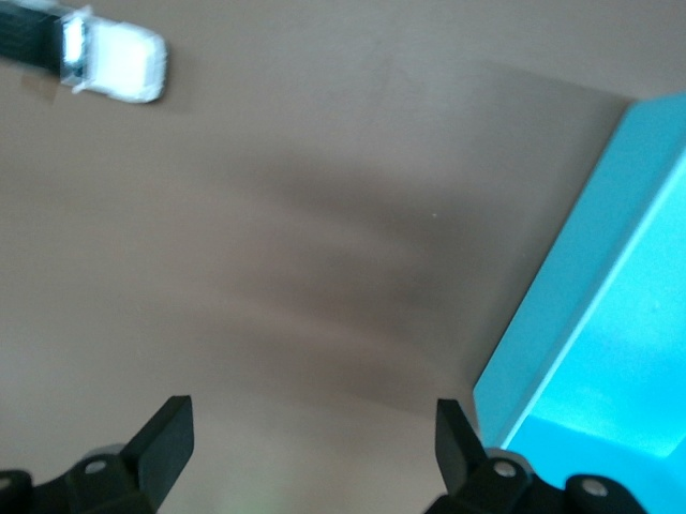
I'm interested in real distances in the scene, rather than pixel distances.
- point-to-point distance point x=280, y=118–point x=583, y=302: 0.269 m
- point-to-point distance point x=77, y=165–point x=127, y=457: 0.343 m
- point-to-point distance point x=522, y=175–point x=277, y=63: 0.221 m
- distance from camera to point x=77, y=165: 0.370 m
- depth of point x=127, y=457: 0.113 m
- point x=280, y=118 depth (from camera): 0.343 m
